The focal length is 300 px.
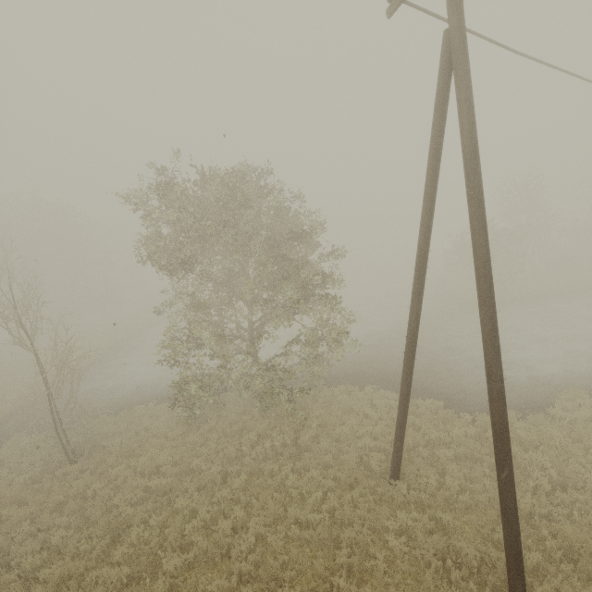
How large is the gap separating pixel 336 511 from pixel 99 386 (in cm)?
2005

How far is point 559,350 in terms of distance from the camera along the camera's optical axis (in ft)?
52.6

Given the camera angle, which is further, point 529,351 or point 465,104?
point 529,351

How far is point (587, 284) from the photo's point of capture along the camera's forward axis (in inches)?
1006

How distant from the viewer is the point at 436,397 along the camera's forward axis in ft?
44.3

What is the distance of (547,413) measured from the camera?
1130cm

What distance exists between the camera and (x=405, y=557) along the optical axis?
7.07 m

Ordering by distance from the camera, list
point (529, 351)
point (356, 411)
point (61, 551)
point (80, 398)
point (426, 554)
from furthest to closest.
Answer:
1. point (80, 398)
2. point (529, 351)
3. point (356, 411)
4. point (61, 551)
5. point (426, 554)

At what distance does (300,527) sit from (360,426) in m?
4.30

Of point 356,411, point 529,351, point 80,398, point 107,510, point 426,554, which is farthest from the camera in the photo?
point 80,398

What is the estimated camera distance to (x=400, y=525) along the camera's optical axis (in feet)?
26.0

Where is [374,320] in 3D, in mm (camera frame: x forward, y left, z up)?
(25969, -6857, -2151)

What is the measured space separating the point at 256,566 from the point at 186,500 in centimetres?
329

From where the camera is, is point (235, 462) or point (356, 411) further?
point (356, 411)

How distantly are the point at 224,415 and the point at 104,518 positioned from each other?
5.71m

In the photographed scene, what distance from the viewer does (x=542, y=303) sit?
23125mm

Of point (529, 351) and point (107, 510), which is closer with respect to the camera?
point (107, 510)

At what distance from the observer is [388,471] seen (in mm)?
9523

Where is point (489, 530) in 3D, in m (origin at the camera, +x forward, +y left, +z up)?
(7.35, -4.81, -5.82)

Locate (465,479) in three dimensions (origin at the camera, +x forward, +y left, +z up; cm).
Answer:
(911, -522, -565)

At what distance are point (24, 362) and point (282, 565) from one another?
34.5 m

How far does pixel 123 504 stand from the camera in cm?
991
